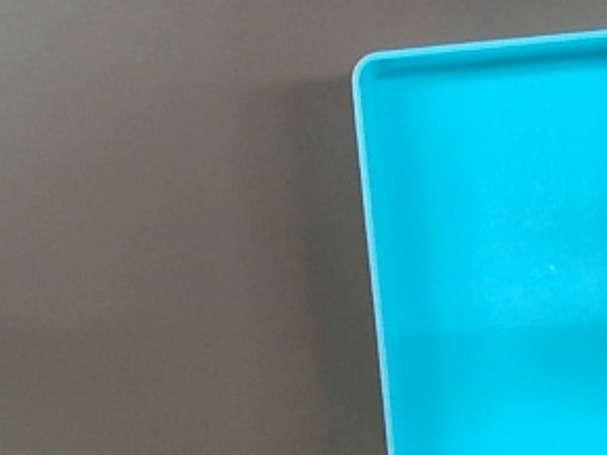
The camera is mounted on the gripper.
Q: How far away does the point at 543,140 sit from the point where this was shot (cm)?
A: That's 53.7 centimeters.
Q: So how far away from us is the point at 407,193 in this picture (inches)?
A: Maybe 21.7 inches.
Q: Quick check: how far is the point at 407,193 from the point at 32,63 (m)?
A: They're about 0.271 meters apart.
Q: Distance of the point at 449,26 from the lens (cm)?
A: Close to 52.6 centimeters.
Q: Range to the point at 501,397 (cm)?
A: 58.0 centimeters or so.
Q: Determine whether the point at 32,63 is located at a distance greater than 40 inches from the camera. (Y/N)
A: N
